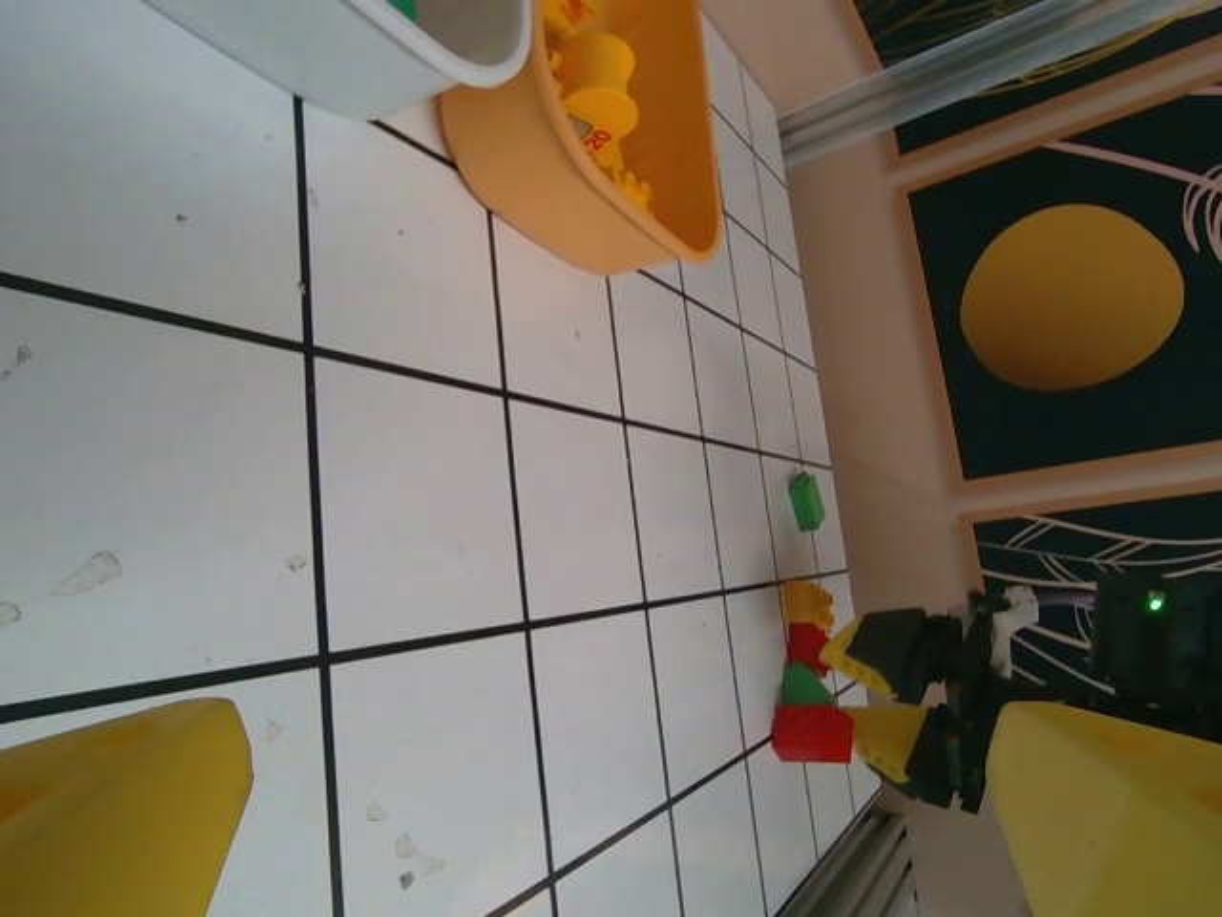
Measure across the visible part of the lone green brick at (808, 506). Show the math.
Actual size ~ 5.0 cm
Opposite edges: (798, 472), (815, 530)
Size in the image = sqrt((815 - 798)**2 + (530 - 472)**2) = 60 px
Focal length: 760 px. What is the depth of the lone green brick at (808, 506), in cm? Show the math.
Distance from the camera = focal length * actual size / size in the image = 760 * 5.0 / 60 = 63.3 cm
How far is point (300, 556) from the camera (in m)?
0.23
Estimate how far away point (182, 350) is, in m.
0.21
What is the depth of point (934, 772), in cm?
45.8
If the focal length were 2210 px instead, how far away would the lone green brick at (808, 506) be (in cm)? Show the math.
Distance from the camera = focal length * actual size / size in the image = 2210 * 5.0 / 60 = 184.2 cm
